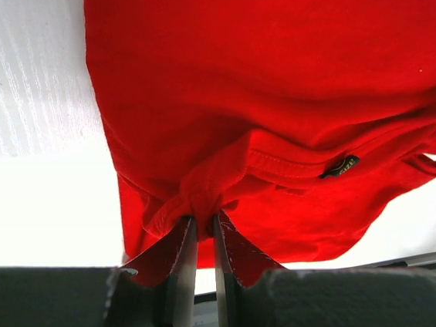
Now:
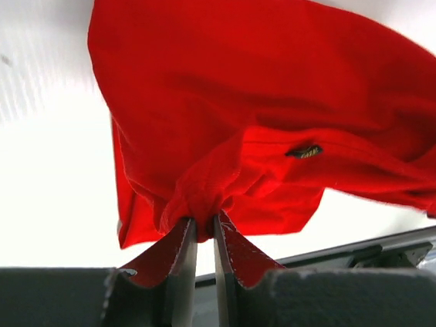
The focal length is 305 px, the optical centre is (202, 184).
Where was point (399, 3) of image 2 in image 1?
out of view
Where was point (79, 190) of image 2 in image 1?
[77, 218]
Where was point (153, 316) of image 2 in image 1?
on the gripper
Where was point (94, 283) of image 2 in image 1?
on the gripper
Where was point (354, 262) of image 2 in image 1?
hidden
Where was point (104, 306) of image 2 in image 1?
on the gripper
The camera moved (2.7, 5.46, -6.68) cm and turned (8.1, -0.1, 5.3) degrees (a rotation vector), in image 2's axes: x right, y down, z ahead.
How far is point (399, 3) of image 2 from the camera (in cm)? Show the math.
Match in image 1: out of view, so can't triangulate
Depth by eye ≈ 25.4 cm
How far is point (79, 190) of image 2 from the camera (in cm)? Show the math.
Match in image 1: (77, 218)
Lens distortion: small
With the camera's turn undone = (77, 218) rotated by (-8.1, 0.1, -5.3) degrees = (80, 274)
Parallax in y = 274 − 190 = 84 px
Pixels from centre = 274 − 184 = 90 px
Depth = (focal length × move down − pixels from centre × move ahead) / parallax = (305 × 5.46 − 90 × (-6.68)) / 84 = (1665.3 − (-601.2)) / 84 = 2266.5 / 84 = 27.0 cm
